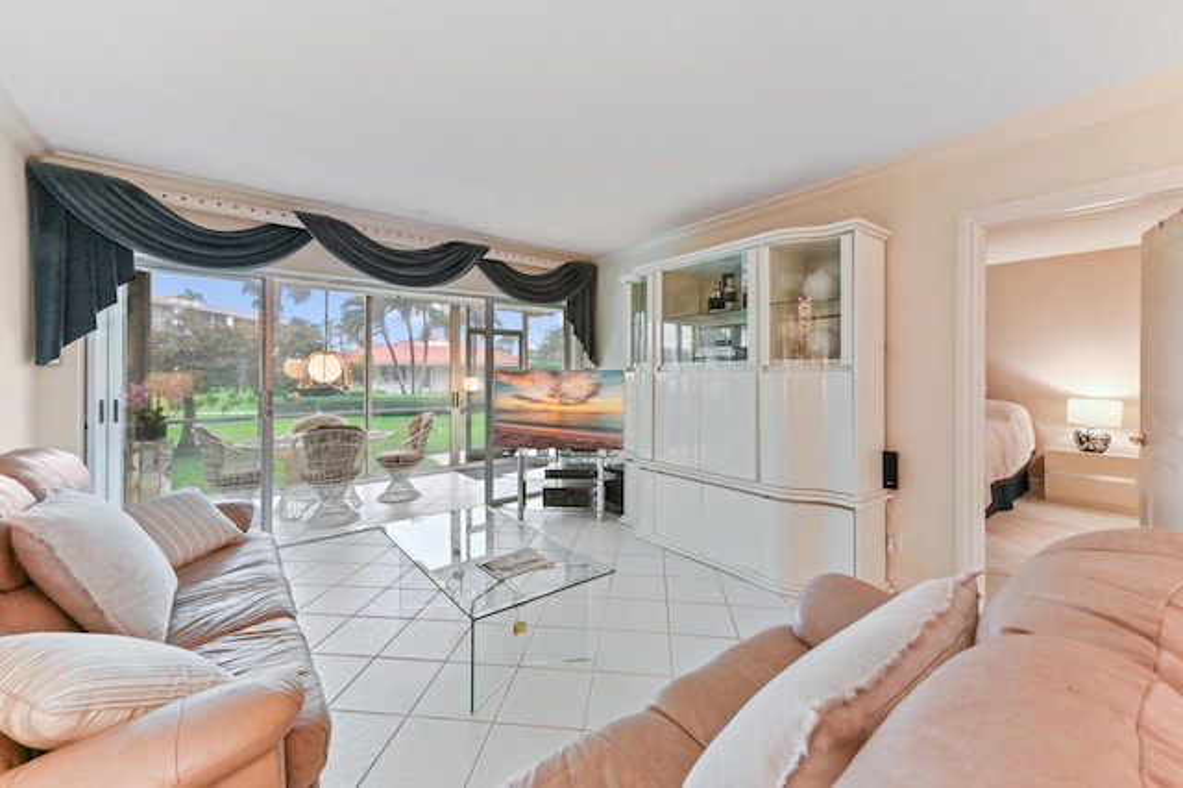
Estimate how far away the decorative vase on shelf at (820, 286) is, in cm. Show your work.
Edges: (802, 284), (838, 284)
True span ≈ 21.5 cm
Span in the image = 838 − 802 = 36 px
Focal length ≈ 490 px
Depth = focal length × true span ÷ span in the image = 490 × 21.5 ÷ 36 = 292.6 cm
